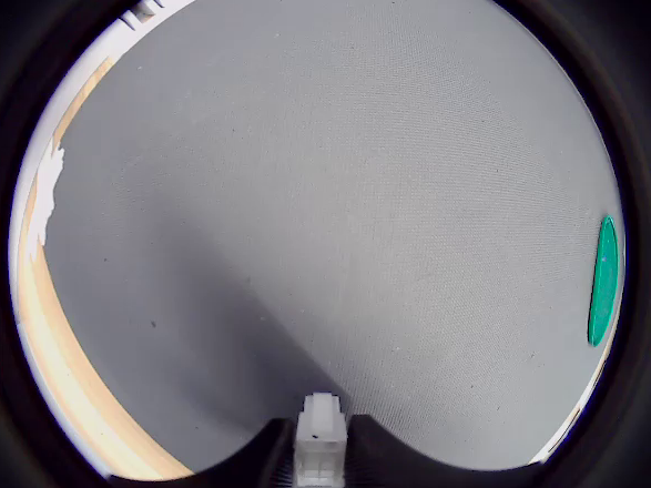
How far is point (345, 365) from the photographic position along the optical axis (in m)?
0.08

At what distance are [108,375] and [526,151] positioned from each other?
187mm

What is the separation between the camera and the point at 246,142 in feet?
0.27

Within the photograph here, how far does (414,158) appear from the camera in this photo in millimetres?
81

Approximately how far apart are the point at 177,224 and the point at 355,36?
0.09m

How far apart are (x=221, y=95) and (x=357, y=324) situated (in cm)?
7.9

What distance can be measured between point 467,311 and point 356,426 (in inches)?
1.82

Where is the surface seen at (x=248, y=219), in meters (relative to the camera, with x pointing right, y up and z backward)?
(-0.020, 0.007, -0.082)

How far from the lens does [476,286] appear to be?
82 millimetres

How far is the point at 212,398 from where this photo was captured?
0.08 meters

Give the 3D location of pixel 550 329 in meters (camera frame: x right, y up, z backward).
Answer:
(0.093, -0.034, -0.082)

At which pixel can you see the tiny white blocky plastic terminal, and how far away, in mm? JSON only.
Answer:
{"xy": [322, 441], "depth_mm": 55}

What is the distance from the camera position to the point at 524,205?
82mm

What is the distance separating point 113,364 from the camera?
0.270 ft

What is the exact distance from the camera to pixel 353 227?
0.08 m
